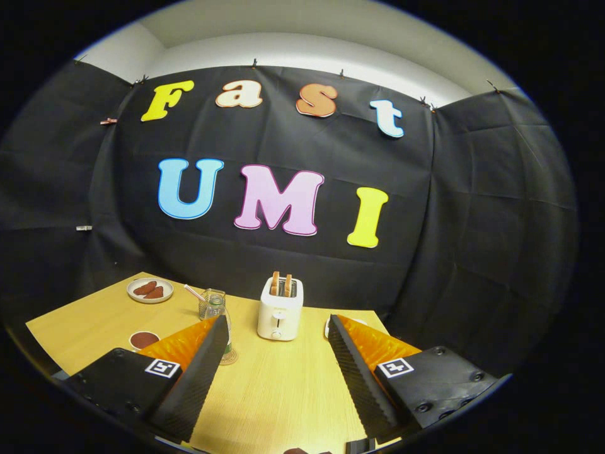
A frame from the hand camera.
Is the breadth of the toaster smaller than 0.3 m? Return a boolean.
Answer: true
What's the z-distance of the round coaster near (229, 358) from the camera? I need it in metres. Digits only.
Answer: 0.449
